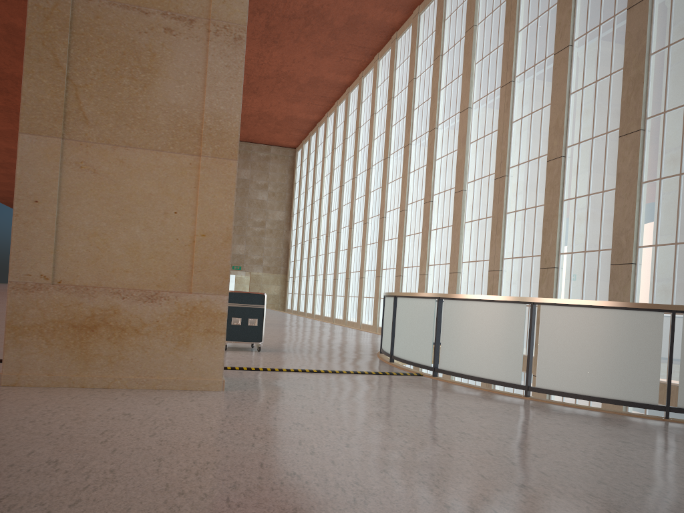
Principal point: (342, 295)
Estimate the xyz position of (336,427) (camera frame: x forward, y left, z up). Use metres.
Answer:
(6.97, 0.07, -1.56)

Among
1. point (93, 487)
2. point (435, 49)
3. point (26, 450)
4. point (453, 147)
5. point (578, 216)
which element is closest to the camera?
point (93, 487)

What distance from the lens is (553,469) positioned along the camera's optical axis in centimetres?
575

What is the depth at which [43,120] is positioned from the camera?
829cm

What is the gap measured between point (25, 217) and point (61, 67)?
2.19 meters

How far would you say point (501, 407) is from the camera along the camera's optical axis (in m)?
9.17

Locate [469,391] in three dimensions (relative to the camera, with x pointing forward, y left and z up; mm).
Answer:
(10677, -2310, -1743)

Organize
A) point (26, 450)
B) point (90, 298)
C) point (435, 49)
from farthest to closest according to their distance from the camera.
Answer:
point (435, 49) > point (90, 298) > point (26, 450)

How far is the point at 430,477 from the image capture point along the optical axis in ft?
17.1

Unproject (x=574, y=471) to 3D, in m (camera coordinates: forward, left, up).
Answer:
(5.73, -2.25, -1.71)

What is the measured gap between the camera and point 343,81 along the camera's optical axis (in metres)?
43.2

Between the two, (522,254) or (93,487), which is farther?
(522,254)

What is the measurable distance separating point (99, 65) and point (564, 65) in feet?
49.9

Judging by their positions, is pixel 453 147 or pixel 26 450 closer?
pixel 26 450

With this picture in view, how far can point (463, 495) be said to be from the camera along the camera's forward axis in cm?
477

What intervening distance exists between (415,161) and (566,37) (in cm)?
1248

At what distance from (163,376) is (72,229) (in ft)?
8.14

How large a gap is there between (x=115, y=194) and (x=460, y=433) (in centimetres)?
585

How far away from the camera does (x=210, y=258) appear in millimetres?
8936

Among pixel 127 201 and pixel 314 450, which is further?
pixel 127 201

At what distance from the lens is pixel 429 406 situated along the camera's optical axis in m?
8.86

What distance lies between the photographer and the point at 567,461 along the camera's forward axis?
612 centimetres

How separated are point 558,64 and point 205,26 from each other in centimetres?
1401
